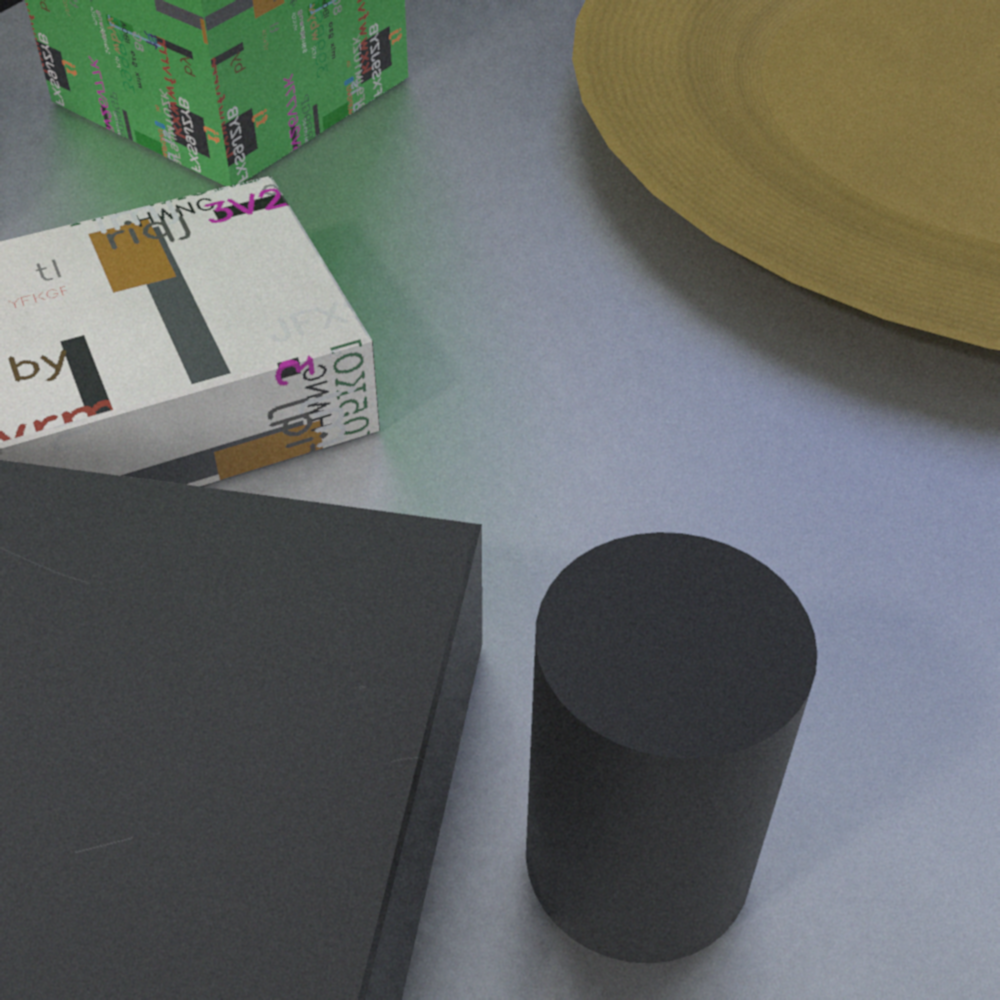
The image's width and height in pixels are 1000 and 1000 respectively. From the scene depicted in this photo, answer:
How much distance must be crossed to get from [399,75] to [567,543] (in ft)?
0.605

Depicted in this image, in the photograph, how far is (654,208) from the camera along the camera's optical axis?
0.351 metres

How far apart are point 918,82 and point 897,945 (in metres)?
0.267

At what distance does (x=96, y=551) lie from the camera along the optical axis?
221mm

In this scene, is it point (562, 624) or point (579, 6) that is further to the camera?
point (579, 6)

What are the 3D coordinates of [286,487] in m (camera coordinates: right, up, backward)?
(-0.045, 0.003, -0.281)

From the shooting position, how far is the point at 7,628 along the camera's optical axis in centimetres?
21.0

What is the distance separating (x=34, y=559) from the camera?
220 mm

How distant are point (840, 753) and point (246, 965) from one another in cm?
11.5

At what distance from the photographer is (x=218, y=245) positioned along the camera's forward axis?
29.4 centimetres

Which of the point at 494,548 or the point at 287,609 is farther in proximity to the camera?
the point at 494,548

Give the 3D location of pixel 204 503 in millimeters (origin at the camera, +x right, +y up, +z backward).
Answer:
(-51, -1, -229)

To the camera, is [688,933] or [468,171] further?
[468,171]

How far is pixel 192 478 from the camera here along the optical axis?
27.7 cm

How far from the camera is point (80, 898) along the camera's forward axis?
17.9 centimetres

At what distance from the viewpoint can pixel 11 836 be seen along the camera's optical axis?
186mm

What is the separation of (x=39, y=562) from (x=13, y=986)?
0.238ft

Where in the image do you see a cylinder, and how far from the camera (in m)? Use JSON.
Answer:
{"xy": [660, 739], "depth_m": 0.168}
